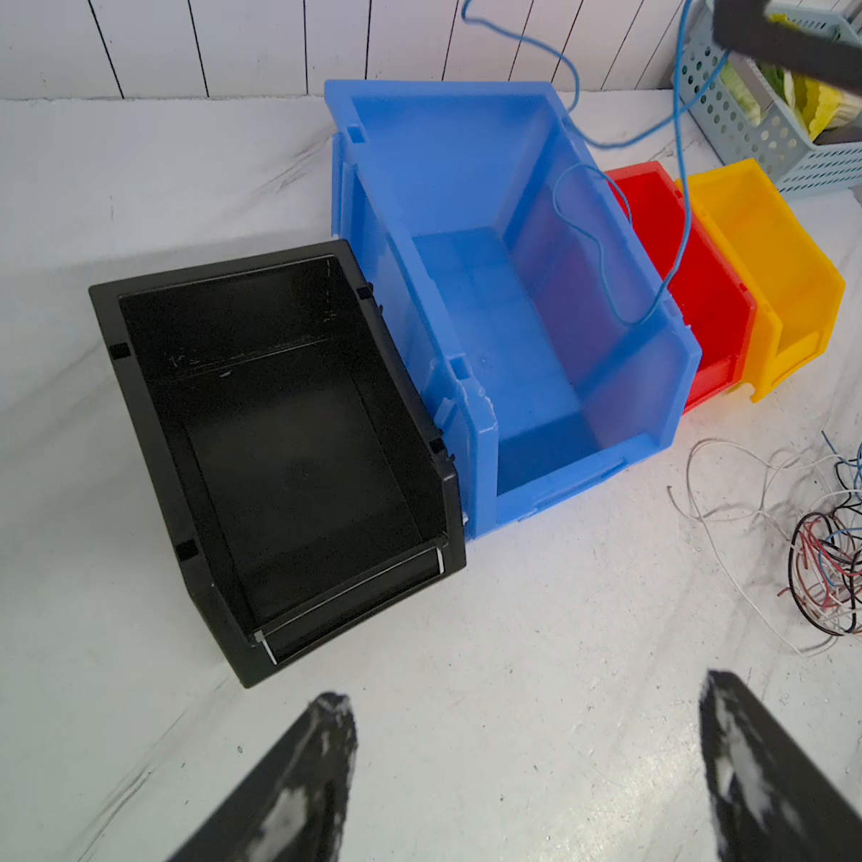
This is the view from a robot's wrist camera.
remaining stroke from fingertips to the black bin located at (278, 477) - 18.0 centimeters
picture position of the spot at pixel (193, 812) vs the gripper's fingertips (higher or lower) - lower
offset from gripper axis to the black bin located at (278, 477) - 12.9 centimeters left; 6.2 centimeters down
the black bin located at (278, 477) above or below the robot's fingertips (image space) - above
